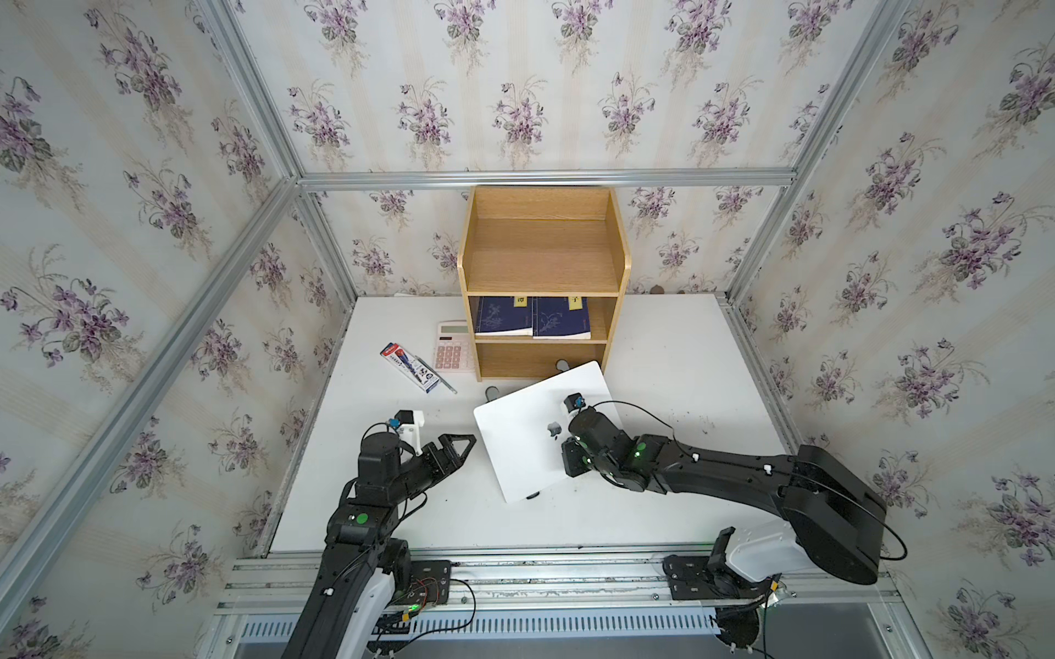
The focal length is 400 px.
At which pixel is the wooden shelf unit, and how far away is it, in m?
(544, 270), 0.835 m
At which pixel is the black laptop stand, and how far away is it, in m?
(492, 393), 0.870 m
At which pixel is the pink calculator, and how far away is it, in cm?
(453, 353), 106.7 cm
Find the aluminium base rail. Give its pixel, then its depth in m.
(498, 597), 0.733 m
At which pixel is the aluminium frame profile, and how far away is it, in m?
(297, 183), 0.941 m
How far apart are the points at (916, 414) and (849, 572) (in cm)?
45.8
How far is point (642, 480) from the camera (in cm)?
60.7
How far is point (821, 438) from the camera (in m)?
0.934
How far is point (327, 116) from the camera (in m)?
0.872
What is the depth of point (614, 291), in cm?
79.3
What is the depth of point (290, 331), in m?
0.969
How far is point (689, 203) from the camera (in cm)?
105.9
